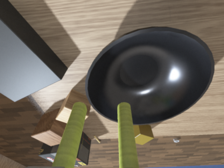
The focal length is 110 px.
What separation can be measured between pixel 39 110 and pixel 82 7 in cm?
22.3

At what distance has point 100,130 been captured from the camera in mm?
294

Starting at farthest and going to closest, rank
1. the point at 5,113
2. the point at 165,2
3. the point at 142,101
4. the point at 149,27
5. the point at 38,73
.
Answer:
the point at 5,113 > the point at 142,101 > the point at 38,73 > the point at 165,2 > the point at 149,27

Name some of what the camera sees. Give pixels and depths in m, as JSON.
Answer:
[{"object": "box", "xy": [24, 57], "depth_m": 0.129}, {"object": "cube", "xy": [69, 104], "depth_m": 0.176}, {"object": "nut", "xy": [176, 140], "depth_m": 0.321}, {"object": "bowl", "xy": [150, 74], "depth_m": 0.178}, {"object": "block", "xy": [49, 128], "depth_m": 0.198}]

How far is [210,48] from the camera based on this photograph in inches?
6.09

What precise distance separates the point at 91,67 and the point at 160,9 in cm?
10.1

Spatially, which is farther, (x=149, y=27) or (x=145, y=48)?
(x=145, y=48)

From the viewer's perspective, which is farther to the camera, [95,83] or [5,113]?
[5,113]

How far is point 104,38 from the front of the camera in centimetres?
14.6

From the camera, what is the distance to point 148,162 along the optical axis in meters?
0.457

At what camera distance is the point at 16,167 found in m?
0.480

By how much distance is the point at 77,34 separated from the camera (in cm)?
14.3

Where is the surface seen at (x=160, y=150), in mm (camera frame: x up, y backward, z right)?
(-227, -382, 166)

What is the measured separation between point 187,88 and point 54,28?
196 mm

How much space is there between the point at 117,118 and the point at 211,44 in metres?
0.170

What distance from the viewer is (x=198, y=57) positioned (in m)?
0.125

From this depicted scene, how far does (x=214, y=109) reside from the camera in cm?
24.0

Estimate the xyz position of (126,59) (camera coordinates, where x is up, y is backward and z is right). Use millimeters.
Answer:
(35, -161, 20)
